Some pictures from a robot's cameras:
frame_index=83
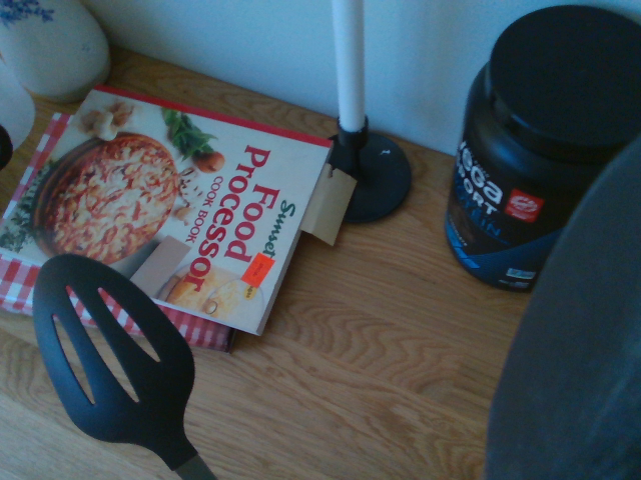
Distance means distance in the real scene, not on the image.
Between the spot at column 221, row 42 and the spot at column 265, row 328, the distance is 0.288 m.
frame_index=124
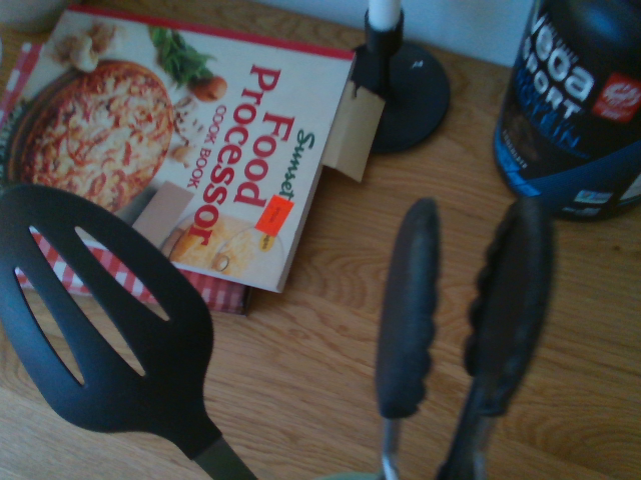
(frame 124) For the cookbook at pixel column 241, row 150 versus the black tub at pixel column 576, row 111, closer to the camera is the black tub.
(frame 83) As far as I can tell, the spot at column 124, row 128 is 0.620 m from the camera.
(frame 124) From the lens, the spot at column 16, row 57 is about 0.569 m away.
